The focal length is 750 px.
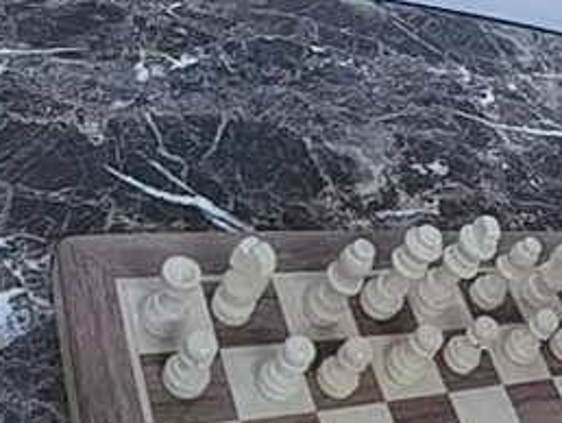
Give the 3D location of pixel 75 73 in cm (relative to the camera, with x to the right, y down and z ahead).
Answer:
(-10.8, -7.4, 38.2)

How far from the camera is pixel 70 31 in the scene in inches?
15.87

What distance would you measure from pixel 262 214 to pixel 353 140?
9.0 cm

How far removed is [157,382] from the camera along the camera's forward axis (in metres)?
0.254

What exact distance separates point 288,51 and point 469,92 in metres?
0.134

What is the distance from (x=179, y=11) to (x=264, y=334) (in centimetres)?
24.3

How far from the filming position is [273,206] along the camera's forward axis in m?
0.367

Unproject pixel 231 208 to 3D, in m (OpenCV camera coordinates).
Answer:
(-0.023, -0.002, 0.356)

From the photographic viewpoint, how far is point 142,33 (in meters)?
0.422

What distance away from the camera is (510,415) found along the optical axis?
0.975 ft

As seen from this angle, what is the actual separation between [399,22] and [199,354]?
0.368 meters

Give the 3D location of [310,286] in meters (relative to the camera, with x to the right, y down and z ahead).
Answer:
(0.012, 0.031, 0.306)

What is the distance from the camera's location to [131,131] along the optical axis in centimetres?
36.7

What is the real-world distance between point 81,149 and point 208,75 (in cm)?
9.8

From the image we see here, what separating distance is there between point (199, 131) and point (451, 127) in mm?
173

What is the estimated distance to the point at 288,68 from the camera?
44.6 cm

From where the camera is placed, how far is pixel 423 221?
1.307 ft

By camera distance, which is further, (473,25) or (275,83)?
(473,25)

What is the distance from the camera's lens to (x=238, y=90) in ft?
1.368
